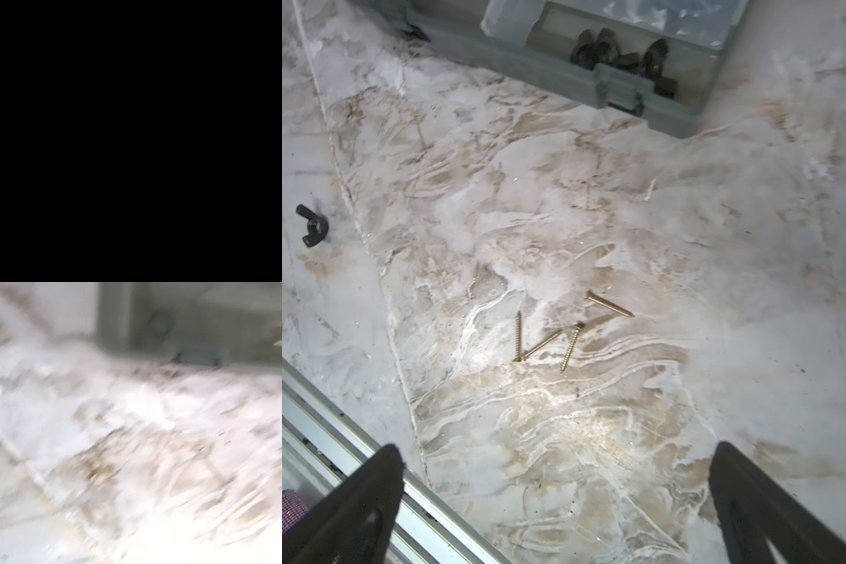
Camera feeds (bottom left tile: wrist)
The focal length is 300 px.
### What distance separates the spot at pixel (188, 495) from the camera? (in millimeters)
214mm

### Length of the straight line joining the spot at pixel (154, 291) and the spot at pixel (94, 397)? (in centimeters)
7.7cm

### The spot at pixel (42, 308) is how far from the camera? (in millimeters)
217mm

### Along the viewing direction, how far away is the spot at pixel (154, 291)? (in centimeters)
20.4cm

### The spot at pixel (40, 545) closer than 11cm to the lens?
no

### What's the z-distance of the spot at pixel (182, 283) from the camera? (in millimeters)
201mm

